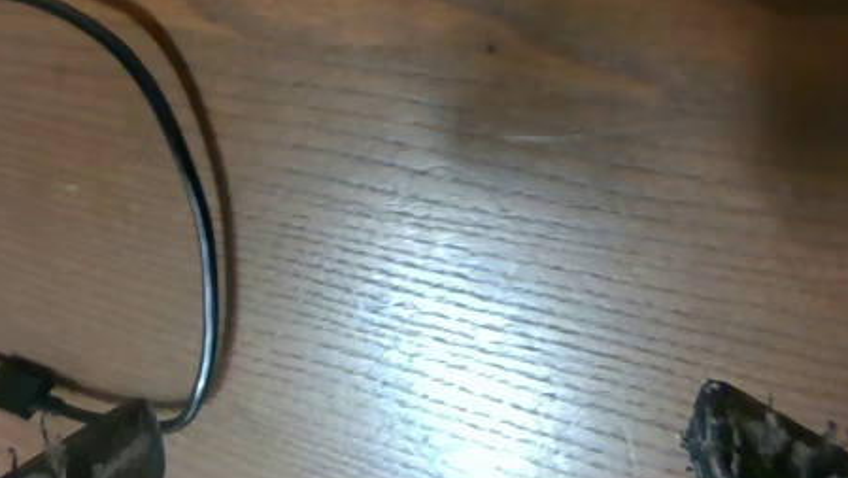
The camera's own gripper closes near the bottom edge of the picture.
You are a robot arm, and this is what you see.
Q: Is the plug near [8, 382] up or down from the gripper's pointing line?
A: Shift down.
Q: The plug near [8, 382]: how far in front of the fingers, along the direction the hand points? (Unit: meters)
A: The plug near [8, 382] is 0.102 m ahead.
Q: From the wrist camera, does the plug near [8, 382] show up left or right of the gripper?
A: Left, I think.
